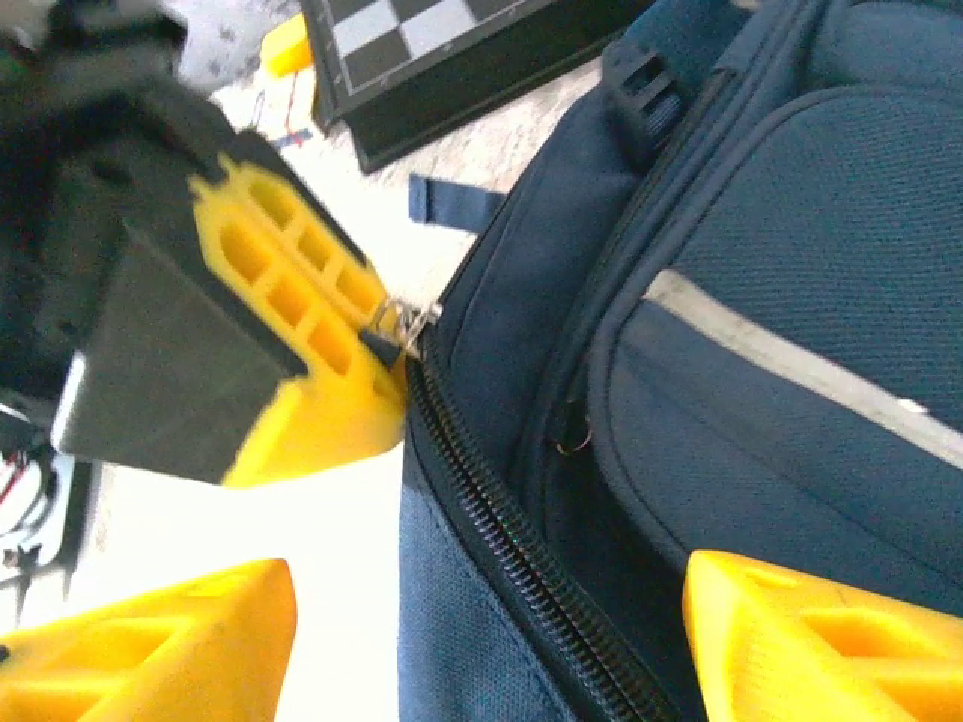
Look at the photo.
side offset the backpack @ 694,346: 5.5 centimetres right
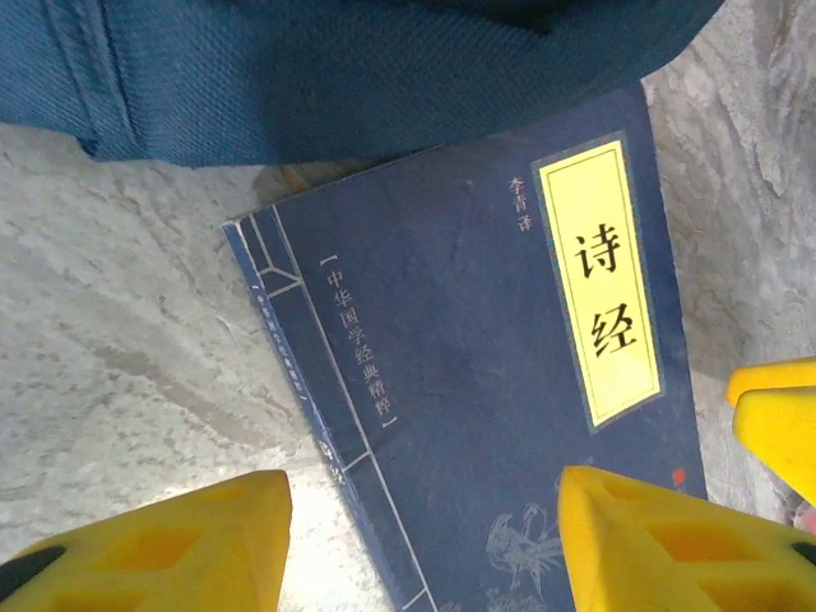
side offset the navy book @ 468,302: 1.6 centimetres right
